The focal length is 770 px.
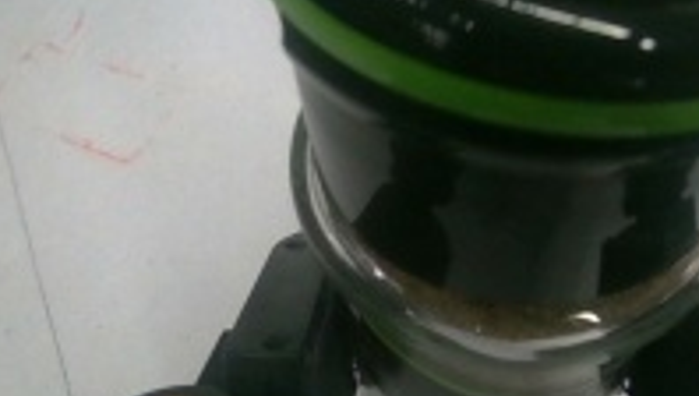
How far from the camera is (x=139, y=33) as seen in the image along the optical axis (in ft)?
0.644

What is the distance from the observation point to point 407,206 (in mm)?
47

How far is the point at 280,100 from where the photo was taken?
180 millimetres

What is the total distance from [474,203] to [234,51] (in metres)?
0.155

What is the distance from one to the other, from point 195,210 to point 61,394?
0.044 meters

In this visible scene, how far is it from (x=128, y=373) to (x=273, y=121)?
0.063m

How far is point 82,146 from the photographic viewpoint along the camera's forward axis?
0.177 meters

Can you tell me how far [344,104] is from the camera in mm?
43

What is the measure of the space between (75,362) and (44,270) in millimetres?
22

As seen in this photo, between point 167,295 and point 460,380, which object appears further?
point 167,295

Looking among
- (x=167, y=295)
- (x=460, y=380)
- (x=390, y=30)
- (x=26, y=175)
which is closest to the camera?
(x=390, y=30)

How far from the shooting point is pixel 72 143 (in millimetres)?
178

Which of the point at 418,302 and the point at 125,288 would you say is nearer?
the point at 418,302

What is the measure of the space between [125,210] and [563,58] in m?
0.144

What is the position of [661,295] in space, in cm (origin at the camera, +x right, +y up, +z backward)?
(2.3, -0.7, -5.4)

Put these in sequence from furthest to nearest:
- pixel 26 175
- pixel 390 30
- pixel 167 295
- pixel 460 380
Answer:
1. pixel 26 175
2. pixel 167 295
3. pixel 460 380
4. pixel 390 30

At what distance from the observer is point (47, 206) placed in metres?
0.168

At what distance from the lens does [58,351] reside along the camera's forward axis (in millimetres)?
148

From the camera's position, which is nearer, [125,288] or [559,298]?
[559,298]

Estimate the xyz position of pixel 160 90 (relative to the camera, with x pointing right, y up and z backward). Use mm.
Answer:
(-43, 25, -185)

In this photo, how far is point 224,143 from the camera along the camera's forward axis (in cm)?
17.4

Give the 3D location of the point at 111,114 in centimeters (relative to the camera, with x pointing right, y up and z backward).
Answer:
(-5.4, 1.9, -18.1)
